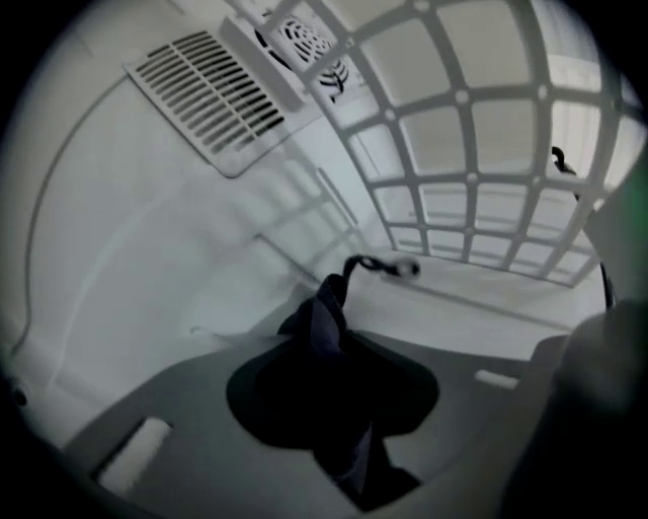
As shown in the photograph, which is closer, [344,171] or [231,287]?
[231,287]

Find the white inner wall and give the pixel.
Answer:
[152,253]

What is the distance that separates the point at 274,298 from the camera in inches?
3.12

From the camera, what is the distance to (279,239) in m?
0.075

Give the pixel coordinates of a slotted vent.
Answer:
[208, 95]

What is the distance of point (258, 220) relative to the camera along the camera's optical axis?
65mm

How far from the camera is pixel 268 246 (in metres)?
0.072

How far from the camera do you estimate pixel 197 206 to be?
0.047m

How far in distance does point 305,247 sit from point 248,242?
0.032m

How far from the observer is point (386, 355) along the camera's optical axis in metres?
0.069

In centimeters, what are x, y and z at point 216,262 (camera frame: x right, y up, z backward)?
(-4.6, -0.2, -5.5)

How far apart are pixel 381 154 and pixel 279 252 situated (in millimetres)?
125

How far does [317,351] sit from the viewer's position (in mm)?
85

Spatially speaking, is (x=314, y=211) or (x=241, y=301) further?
(x=314, y=211)

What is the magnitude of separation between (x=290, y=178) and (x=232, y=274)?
53mm

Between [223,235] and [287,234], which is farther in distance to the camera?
[287,234]

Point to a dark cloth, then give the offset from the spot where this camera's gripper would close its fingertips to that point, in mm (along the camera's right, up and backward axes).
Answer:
(325,325), offset (-9, 8, 15)

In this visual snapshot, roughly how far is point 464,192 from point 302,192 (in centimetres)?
15.5

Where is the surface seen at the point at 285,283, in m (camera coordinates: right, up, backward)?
(-0.023, -0.015, -0.081)

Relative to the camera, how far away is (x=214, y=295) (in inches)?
2.22
